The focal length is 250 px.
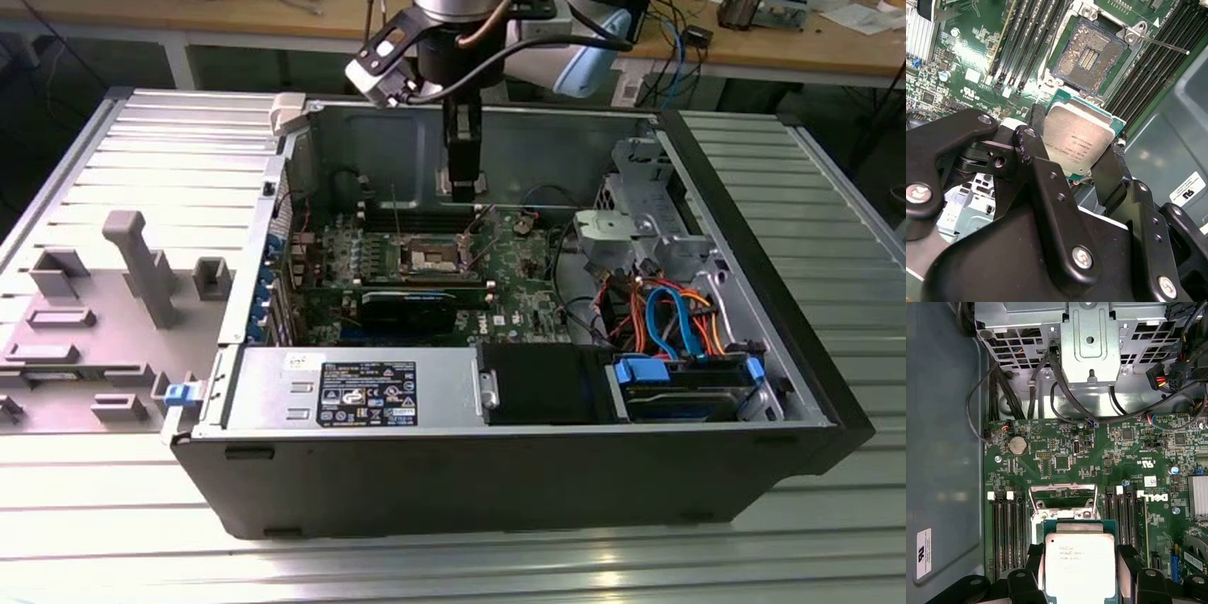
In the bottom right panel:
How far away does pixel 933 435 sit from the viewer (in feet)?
0.588

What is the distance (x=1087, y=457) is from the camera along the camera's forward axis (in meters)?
0.277

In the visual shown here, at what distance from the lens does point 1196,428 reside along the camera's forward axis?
0.893 ft

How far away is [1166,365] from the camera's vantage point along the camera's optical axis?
25.4 cm

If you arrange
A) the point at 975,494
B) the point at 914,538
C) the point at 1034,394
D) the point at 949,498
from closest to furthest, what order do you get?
the point at 914,538 → the point at 949,498 → the point at 975,494 → the point at 1034,394

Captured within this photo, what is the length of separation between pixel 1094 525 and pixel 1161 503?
148mm

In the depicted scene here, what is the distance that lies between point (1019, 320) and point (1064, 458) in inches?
5.60

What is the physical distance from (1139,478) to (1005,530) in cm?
15.8

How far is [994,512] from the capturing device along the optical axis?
27.4 cm

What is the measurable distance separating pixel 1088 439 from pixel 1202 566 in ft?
0.521

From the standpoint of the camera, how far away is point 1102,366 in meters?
0.202

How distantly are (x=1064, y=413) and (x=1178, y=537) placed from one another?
187 mm

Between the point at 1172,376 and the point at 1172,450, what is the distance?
0.104 metres

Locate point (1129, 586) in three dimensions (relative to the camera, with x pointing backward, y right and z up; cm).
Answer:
(-11.4, 3.4, -6.3)

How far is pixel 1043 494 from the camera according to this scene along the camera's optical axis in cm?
27.6

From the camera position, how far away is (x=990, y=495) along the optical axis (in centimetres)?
26.2

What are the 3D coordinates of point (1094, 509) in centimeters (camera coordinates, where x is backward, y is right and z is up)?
(-26.5, 4.1, -6.1)

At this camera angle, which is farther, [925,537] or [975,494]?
[975,494]

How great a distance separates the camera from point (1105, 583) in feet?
0.470

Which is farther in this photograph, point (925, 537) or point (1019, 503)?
point (1019, 503)

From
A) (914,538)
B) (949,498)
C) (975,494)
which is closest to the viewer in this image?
(914,538)

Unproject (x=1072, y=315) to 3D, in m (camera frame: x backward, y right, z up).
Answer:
(-0.207, 0.012, 0.115)

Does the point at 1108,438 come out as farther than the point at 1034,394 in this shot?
No
